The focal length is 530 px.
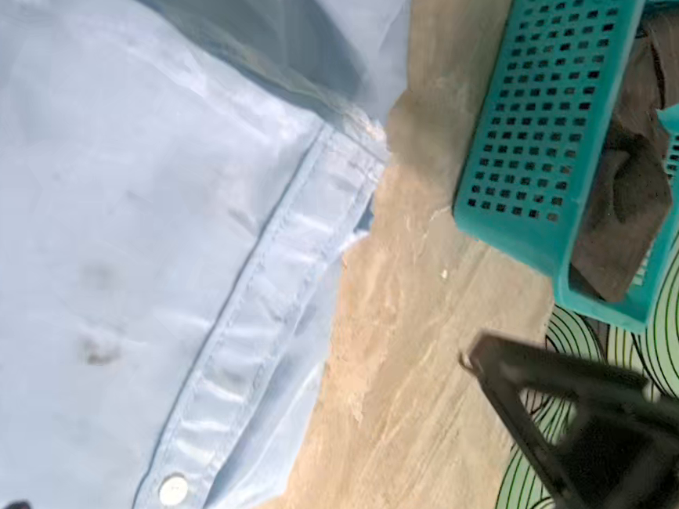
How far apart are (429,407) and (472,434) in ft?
0.414

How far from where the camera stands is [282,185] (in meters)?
0.188

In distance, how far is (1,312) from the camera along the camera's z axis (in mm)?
160

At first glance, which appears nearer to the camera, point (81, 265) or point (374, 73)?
point (81, 265)

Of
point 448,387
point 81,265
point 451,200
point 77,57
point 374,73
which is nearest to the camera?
point 77,57

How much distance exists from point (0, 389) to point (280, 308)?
10.2 cm

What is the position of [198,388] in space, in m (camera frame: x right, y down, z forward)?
(-0.058, 0.050, 0.212)

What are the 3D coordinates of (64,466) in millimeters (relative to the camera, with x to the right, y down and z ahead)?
(-102, 73, 190)

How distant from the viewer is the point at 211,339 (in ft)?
0.671

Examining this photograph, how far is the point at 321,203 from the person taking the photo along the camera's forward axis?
0.198m

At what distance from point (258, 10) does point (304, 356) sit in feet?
0.505

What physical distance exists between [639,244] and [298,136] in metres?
0.374

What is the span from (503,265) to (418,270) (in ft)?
0.543

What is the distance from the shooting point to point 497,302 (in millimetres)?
565

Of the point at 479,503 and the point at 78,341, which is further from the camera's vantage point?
the point at 479,503

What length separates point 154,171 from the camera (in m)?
0.167

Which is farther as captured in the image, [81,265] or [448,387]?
[448,387]

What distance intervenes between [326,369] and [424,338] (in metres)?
0.123

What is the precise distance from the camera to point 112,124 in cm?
15.6

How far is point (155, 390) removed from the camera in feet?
0.656

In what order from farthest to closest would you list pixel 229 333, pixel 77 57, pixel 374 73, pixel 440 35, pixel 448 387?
1. pixel 448 387
2. pixel 440 35
3. pixel 374 73
4. pixel 229 333
5. pixel 77 57

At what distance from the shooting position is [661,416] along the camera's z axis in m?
0.208

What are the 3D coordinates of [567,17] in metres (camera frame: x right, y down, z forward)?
(0.164, -0.162, 0.391)
